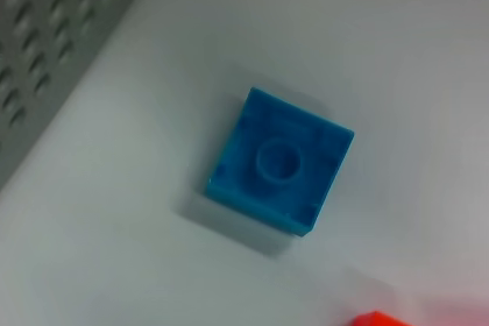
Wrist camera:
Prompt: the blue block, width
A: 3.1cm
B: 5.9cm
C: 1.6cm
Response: A

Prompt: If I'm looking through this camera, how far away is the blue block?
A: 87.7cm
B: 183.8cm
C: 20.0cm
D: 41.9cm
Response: C

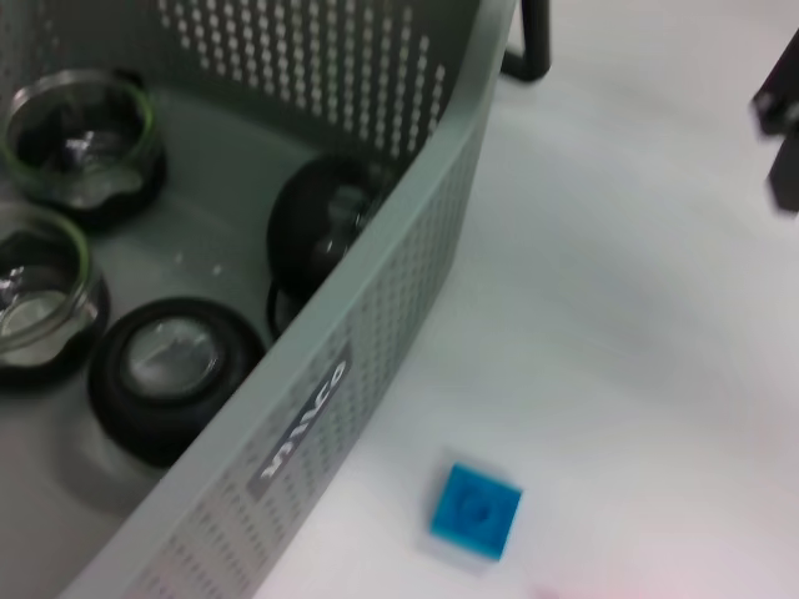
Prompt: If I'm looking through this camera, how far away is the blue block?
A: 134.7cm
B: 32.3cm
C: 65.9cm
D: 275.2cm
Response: B

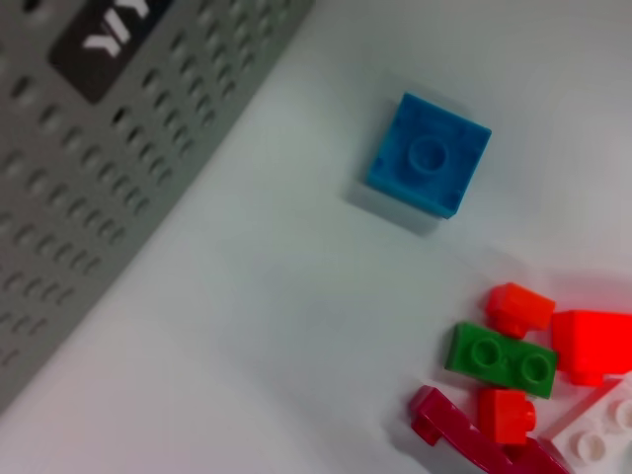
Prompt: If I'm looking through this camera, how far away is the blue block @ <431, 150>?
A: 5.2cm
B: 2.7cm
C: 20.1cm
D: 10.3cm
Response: C

